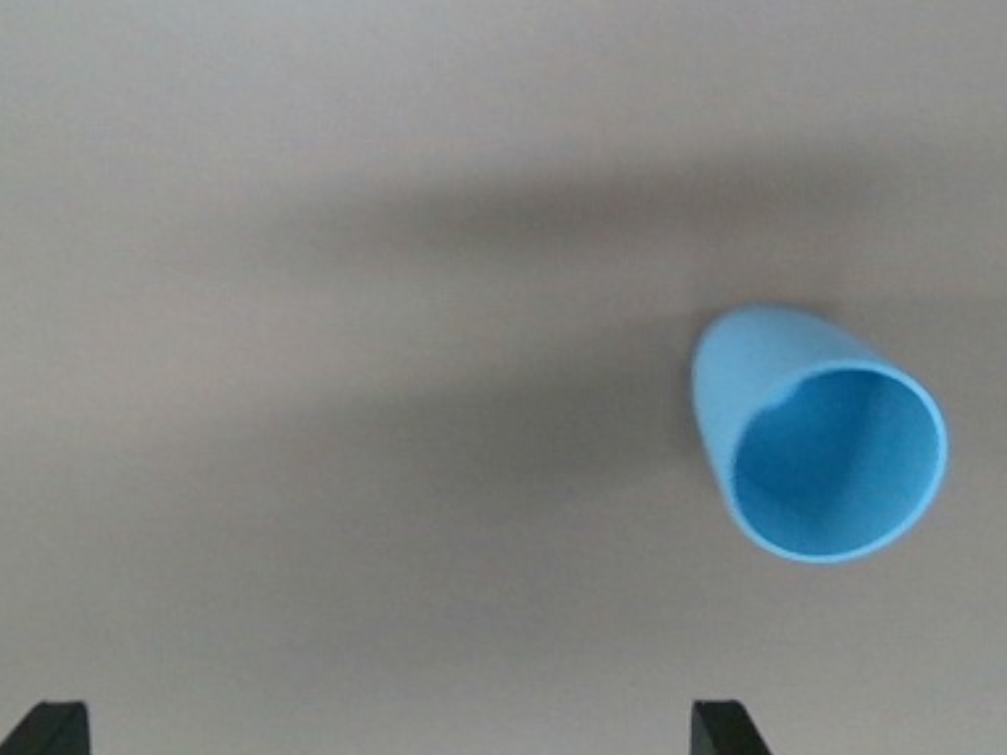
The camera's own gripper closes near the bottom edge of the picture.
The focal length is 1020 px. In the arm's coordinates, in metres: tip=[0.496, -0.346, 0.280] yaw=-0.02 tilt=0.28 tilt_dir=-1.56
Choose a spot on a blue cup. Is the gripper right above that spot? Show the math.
Blue cup: pixel (821, 495)
Where the gripper would land: (424, 243)
Error right in the image ~ 0.158 m
Error up in the image ~ -0.094 m
Image right, in the arm's axes = (cos(yaw), sin(yaw)) = (cos(-0.02), sin(-0.02)) = (1.000, -0.020)
Image up, in the arm's axes = (-sin(yaw), cos(yaw)) = (0.020, 1.000)
Move = error right * image right + error up * image up = 0.158 * (1.000, -0.020) + (-0.094) * (0.020, 1.000) = (0.156, -0.097) m
New position = tip + move = (0.496, -0.346) + (0.156, -0.097) = (0.652, -0.443) m
Length of the move = sqrt(0.156**2 + (-0.097)**2) = 0.184 m
Lined up (within 0.02 m)? 0.184 >= 0.02, so no
